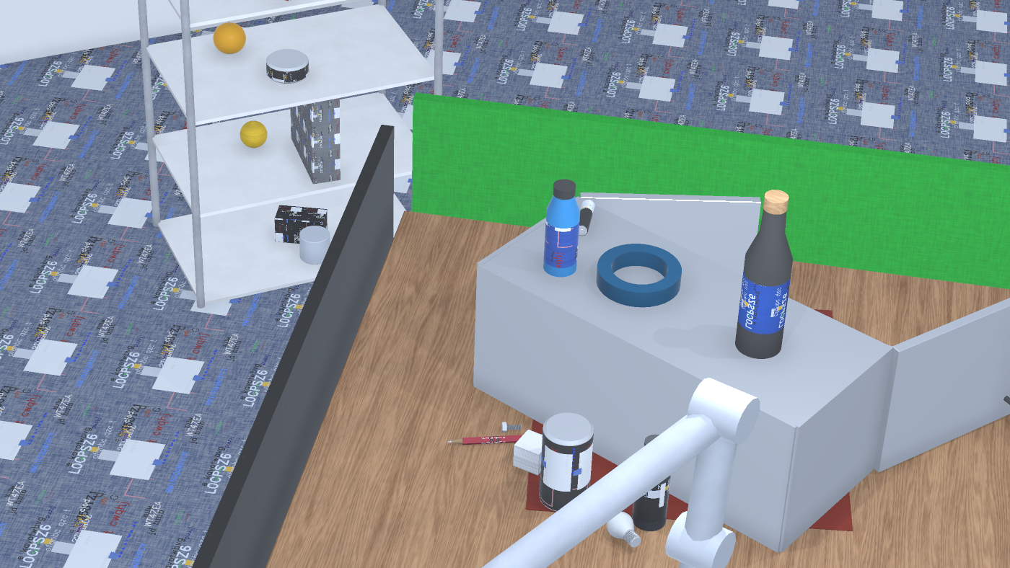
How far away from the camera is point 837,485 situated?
3017 millimetres

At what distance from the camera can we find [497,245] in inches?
137.72

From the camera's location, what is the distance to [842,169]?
138.06 inches

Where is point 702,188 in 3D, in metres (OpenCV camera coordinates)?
(0.307, -0.149, 3.572)

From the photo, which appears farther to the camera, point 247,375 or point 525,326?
point 247,375

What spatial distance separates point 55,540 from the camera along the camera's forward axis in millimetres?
4115

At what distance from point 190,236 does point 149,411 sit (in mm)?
585

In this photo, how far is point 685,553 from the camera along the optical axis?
2.670 metres

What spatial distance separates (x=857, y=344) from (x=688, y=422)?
0.476m

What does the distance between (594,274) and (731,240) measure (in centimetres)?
28.6

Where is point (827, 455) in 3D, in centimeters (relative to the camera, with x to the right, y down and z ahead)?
(41.4, 22.0, 294.4)

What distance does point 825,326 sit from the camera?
9.862 feet

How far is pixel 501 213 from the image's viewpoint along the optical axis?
3667mm

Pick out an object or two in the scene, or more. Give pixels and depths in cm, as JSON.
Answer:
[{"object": "cube", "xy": [528, 452], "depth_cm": 304.9}, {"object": "bottle", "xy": [765, 283], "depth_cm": 287.6}]

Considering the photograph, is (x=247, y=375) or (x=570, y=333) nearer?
(x=570, y=333)

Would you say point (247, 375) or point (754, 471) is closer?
point (754, 471)

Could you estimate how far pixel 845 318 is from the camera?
3.375 m

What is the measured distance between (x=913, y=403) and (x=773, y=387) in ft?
0.840
